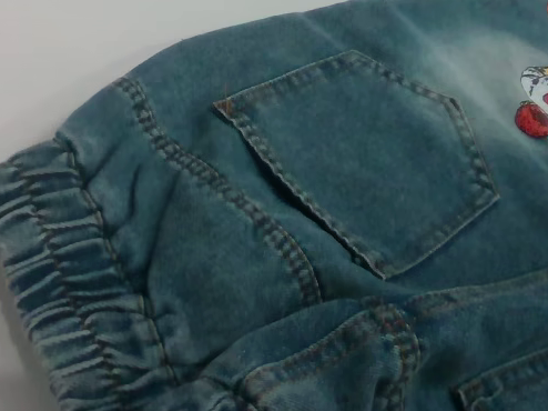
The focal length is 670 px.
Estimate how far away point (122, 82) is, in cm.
34.8
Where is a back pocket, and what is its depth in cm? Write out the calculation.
Position in the image: (367, 160)
Edge pixels: (301, 68), (453, 236)
Size in pixels = √((453 − 301)² + (236 − 68)²) = 227 px
Real size ≈ 13.4 cm
Depth = focal length × real size / size in pixels = 670 × 13.4 / 227 = 39.6 cm
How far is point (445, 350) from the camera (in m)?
0.304
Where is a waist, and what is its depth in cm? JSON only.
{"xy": [58, 272], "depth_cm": 28.5}
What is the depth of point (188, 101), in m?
0.367
